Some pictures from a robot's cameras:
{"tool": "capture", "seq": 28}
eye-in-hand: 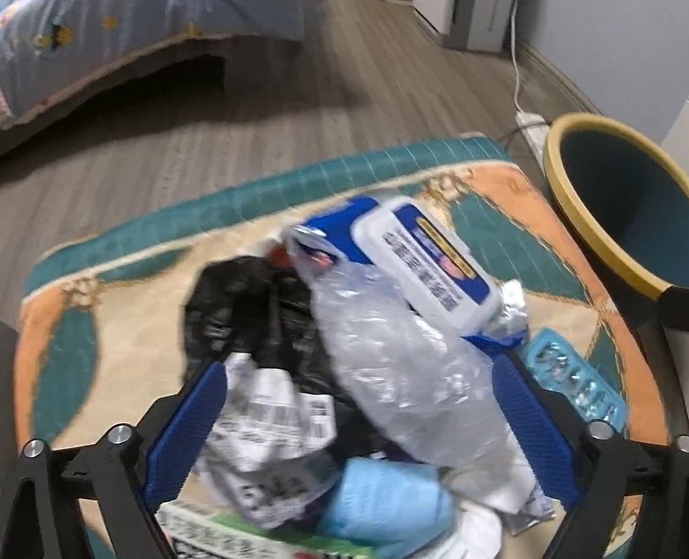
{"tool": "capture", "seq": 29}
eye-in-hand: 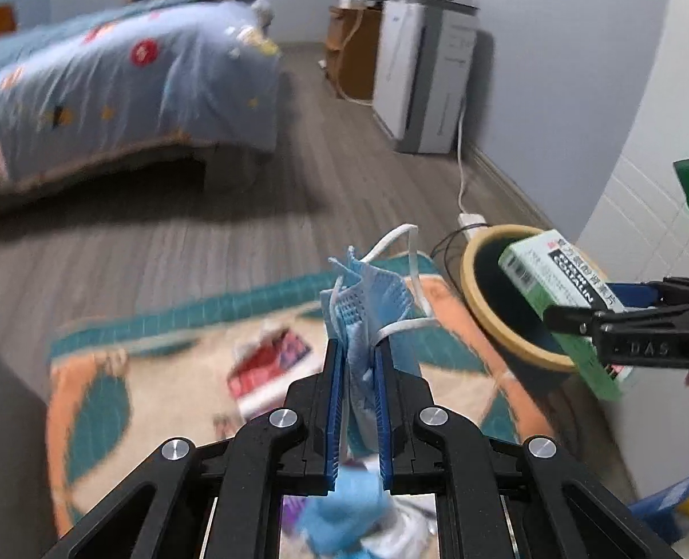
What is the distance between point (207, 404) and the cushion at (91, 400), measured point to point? Around 5.5 in, point to point.
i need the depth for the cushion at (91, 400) 11.6 in or so.
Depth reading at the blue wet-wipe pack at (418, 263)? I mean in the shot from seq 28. The depth is 8.0 in.
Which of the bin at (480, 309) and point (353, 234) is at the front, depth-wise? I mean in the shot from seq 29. The bin at (480, 309), by the look of it.
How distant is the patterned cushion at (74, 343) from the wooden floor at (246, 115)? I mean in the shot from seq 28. About 27.1 in apart.
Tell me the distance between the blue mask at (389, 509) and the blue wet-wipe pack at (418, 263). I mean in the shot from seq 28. Best guess: 5.3 in.
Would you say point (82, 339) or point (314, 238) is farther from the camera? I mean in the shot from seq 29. Point (314, 238) is more distant.
